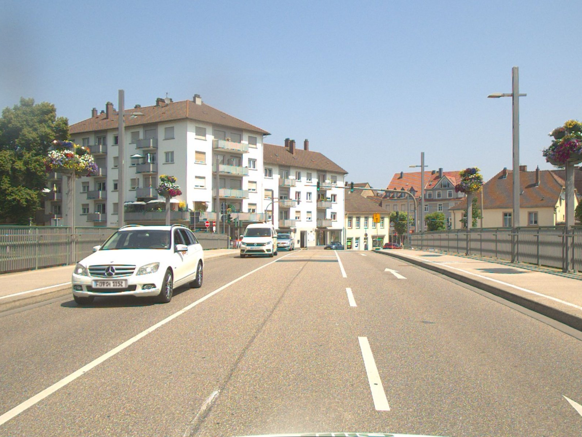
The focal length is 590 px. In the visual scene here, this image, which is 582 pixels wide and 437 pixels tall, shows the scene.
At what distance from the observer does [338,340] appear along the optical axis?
7.51 meters

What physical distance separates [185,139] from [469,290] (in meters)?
60.0

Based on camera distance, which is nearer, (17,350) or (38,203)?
(17,350)

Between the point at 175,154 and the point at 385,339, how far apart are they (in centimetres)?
6584

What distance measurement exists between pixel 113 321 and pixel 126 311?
1.02m

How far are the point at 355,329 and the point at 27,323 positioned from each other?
5.08m

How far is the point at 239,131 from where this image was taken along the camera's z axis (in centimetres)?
7687

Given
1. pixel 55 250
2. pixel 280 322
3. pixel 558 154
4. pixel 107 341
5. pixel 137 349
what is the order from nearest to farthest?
pixel 137 349, pixel 107 341, pixel 280 322, pixel 558 154, pixel 55 250

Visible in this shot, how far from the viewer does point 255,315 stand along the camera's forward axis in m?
9.45

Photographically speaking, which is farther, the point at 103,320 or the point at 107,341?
the point at 103,320

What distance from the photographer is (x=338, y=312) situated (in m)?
9.83

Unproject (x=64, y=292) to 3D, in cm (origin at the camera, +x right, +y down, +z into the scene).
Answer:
(-491, 154, 1301)

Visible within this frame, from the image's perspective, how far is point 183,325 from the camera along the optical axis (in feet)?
28.7

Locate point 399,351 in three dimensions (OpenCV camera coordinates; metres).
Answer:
(1.27, 1.49, 6.86)

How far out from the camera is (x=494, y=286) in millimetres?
13319

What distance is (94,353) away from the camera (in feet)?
22.8

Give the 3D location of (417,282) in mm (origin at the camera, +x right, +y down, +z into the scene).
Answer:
(3370, 1615, 15475)

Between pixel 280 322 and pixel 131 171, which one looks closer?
pixel 280 322

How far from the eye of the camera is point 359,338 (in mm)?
7592

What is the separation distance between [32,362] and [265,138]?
244 ft

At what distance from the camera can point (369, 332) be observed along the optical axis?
26.2 ft

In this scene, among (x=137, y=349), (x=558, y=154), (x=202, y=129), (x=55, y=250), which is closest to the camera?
(x=137, y=349)

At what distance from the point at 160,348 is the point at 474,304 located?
637 centimetres
